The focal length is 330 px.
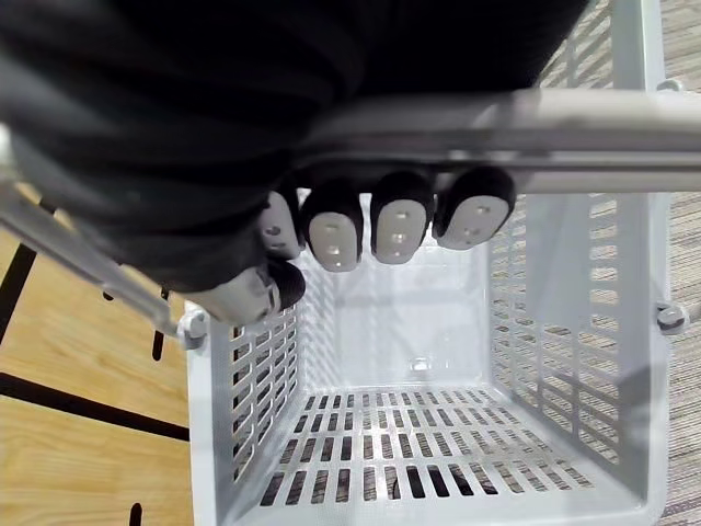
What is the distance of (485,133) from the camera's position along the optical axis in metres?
0.067

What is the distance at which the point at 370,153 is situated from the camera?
0.239 ft

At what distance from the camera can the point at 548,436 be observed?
10.06 inches

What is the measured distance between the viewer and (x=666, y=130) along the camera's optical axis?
0.216ft

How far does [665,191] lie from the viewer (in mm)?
84

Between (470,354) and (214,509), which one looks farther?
(470,354)

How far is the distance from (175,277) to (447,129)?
0.063 m

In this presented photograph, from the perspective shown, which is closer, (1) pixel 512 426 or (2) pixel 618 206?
(2) pixel 618 206

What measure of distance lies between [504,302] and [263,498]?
270 mm

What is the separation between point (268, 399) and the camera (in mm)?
265

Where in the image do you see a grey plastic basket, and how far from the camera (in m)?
[426, 439], 0.264 m

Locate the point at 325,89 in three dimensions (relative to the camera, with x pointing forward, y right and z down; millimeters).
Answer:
(52, -2, -29)

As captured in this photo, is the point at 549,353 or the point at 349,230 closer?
the point at 349,230

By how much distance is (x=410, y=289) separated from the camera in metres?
0.375

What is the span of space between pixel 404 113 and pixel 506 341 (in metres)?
0.317

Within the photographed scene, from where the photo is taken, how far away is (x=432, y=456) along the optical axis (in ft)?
0.798

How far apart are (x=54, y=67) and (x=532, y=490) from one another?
0.891 ft

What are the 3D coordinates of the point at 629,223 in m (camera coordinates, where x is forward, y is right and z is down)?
(0.186, 0.162, -0.030)
